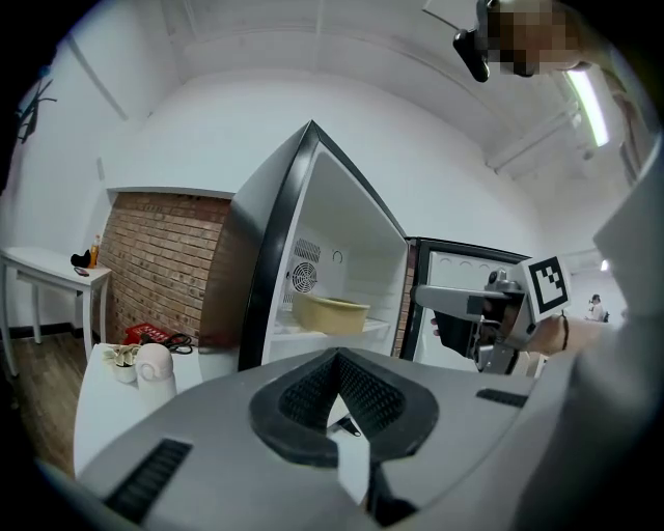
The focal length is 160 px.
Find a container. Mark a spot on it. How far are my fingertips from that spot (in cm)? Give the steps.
Where the fingertips would meet: pixel (343, 338), depth ≈ 11.0 cm
Container: pixel (330, 310), depth ≈ 20.7 cm
Forward = object depth - fingertip depth = 20.7 - 11.0 = 9.7 cm
Right of the fingertips ≈ -1.1 cm
Down from the fingertips ≈ 0.7 cm
Total distance = √(forward² + right² + down²) = √(9.7² + (-1.1)² + 0.7²) = 9.8 cm
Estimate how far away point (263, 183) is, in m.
0.190
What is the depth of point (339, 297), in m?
0.529
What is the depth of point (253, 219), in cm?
16.7
